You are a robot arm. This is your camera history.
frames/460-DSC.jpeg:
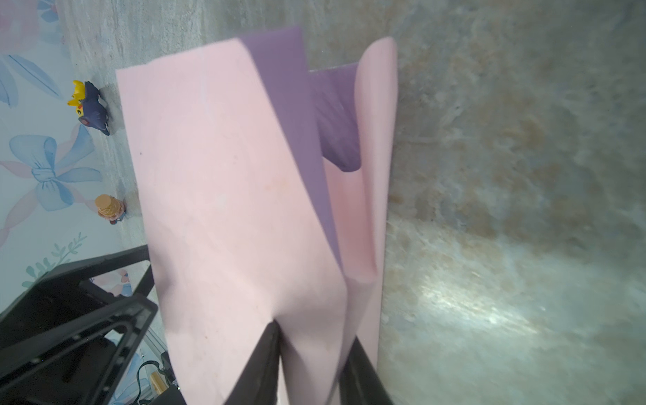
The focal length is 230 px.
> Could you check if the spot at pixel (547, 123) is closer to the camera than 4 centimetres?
Nope.
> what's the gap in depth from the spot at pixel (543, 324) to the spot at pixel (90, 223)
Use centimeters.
Looks like 40.0 centimetres.
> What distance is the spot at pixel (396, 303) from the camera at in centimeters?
Depth: 14.3 centimetres.
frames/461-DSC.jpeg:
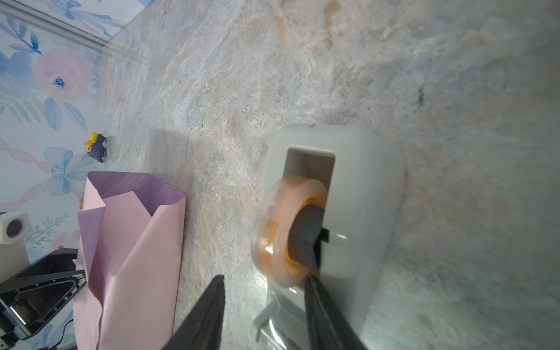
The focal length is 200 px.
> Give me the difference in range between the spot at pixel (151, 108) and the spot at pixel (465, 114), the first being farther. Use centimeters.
The spot at pixel (151, 108) is farther by 24.2 centimetres.
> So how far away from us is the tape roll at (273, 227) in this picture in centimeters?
The camera is 7.9 centimetres from the tape roll at (273, 227).
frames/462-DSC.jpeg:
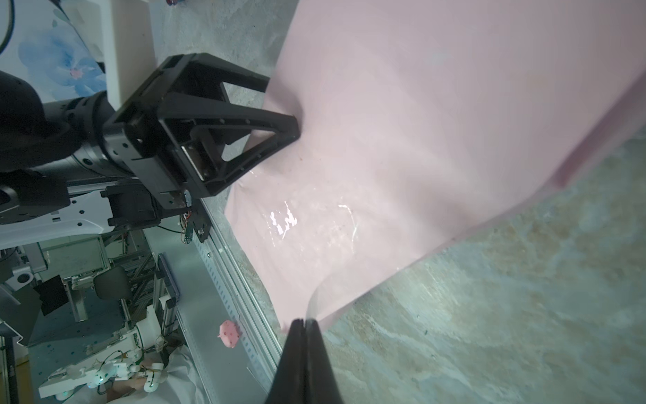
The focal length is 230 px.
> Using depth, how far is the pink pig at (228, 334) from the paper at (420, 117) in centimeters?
~48.6 centimetres
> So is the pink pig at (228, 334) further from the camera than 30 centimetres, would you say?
Yep.
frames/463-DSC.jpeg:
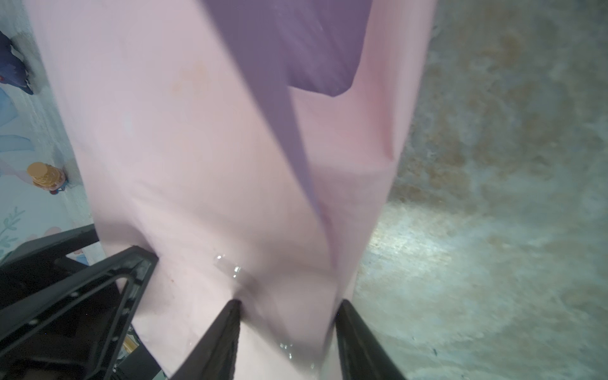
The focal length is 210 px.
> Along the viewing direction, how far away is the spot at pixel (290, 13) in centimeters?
That's 10.3 centimetres.
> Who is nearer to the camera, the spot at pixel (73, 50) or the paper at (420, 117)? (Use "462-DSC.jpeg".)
The closer one is the paper at (420, 117).
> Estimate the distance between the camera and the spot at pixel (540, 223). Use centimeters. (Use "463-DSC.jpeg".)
It's roughly 9.1 centimetres from the lens.
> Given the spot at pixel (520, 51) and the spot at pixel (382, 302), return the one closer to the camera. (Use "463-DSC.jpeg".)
The closer one is the spot at pixel (520, 51).
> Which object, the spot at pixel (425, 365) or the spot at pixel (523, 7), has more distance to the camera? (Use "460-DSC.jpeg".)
The spot at pixel (425, 365) is more distant.
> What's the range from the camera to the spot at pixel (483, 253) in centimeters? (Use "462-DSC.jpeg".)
Looks like 16.8 centimetres.
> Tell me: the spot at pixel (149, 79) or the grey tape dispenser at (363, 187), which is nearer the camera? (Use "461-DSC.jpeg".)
The grey tape dispenser at (363, 187) is closer.
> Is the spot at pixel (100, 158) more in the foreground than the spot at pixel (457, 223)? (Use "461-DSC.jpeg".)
Nope.
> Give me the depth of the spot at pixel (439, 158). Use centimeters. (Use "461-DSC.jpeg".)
The spot at pixel (439, 158) sits about 9.2 centimetres away.
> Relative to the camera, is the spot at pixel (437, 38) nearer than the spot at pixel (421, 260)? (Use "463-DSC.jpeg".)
Yep.
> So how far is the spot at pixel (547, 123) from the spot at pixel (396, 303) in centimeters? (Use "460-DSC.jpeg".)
It's about 10.6 centimetres.
